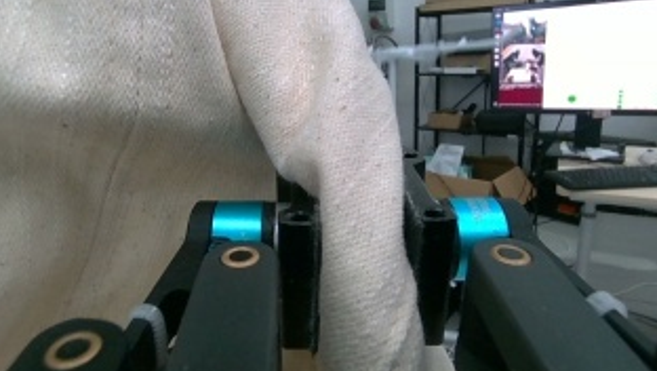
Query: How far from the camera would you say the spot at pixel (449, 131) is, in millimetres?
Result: The depth is 3123 mm.
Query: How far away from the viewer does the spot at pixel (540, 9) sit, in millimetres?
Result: Approximately 1493 mm.
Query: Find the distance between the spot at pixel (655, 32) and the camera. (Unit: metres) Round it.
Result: It's roughly 1.36 m from the lens.
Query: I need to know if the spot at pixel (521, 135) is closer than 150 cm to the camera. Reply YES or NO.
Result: NO
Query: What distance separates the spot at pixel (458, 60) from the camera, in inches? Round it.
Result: Its depth is about 121 in.
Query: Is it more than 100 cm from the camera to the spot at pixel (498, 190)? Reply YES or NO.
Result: YES
